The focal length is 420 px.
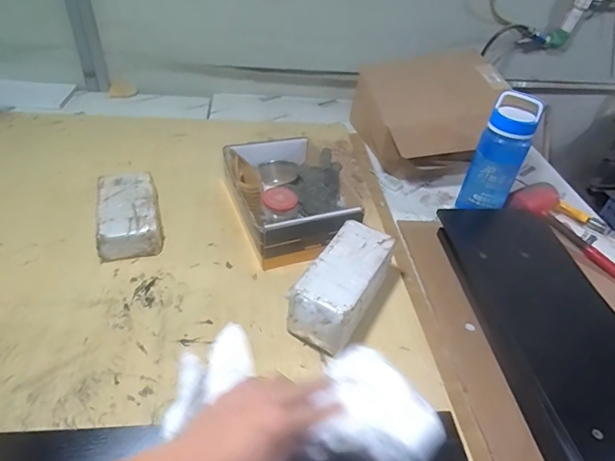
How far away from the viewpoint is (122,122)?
3.973 ft

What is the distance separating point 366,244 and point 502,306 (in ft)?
0.959

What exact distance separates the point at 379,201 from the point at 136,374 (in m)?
0.666

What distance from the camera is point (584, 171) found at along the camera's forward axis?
181.8 cm

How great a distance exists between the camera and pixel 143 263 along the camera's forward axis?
0.799 m

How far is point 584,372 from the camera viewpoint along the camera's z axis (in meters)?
0.676

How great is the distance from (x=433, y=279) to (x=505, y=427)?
0.978 feet

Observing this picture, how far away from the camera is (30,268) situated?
0.775 meters

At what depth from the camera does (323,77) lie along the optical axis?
56.16 inches

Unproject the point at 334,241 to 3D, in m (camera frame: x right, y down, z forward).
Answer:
(0.047, 0.020, 0.734)

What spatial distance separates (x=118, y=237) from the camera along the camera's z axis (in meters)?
0.766

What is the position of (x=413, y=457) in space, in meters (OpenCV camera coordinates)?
(0.092, 0.198, 0.365)

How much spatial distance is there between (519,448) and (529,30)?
1277mm

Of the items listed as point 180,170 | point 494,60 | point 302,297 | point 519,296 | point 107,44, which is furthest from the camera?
point 494,60

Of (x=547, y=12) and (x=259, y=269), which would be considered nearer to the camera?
(x=259, y=269)

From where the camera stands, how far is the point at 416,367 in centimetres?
66.9

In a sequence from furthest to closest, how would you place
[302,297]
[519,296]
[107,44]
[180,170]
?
[107,44], [180,170], [519,296], [302,297]

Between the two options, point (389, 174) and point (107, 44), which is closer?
point (389, 174)

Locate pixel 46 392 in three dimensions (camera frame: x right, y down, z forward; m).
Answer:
(-0.366, 0.226, 0.586)

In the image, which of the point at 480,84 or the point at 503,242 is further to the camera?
the point at 480,84

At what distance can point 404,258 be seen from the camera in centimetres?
89.0

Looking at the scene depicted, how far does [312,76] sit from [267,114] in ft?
0.665

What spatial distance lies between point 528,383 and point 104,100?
1.332 metres
